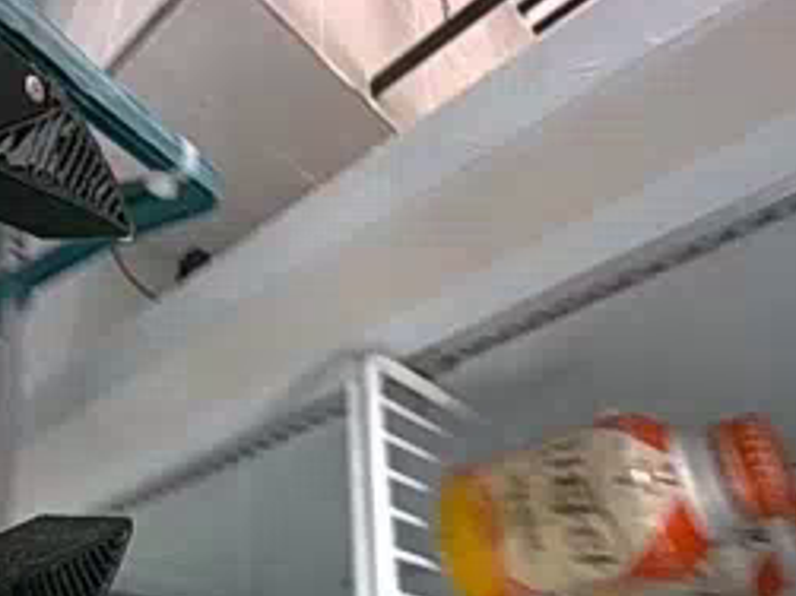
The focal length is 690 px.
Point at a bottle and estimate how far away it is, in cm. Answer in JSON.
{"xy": [591, 515], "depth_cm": 24.8}
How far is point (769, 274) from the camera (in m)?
0.288
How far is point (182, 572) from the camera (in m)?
0.629
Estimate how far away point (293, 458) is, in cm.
41.7
